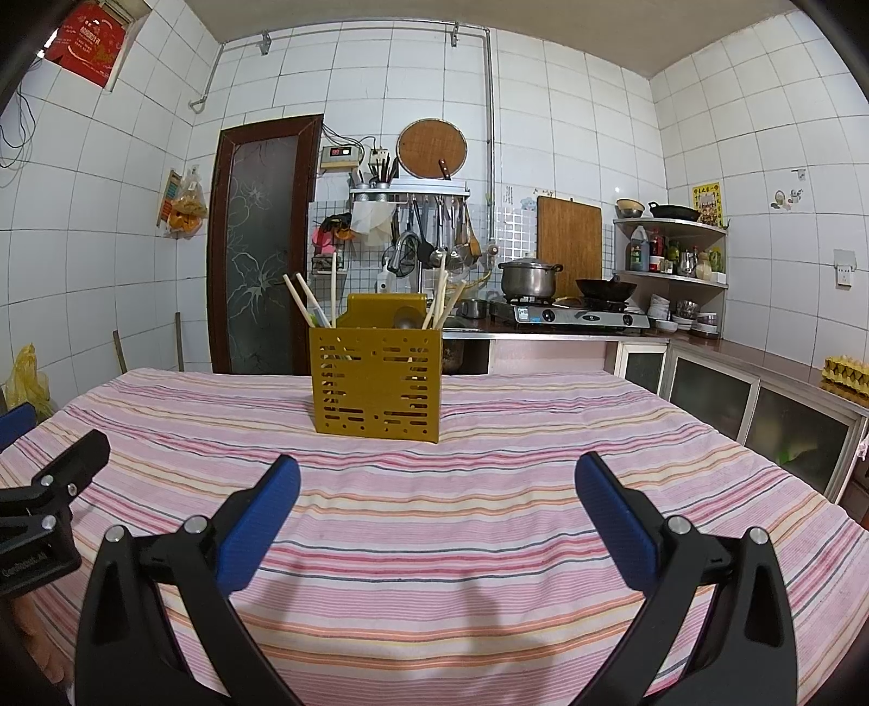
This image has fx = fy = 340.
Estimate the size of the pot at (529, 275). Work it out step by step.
Physical size ≈ 23.5 cm
Edge pixels: (501, 278), (555, 277)
Size in pixels = √((555 - 501)² + (278 - 277)²) = 54 px
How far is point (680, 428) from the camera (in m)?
0.353
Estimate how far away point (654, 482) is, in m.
0.260
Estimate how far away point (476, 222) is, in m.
1.653
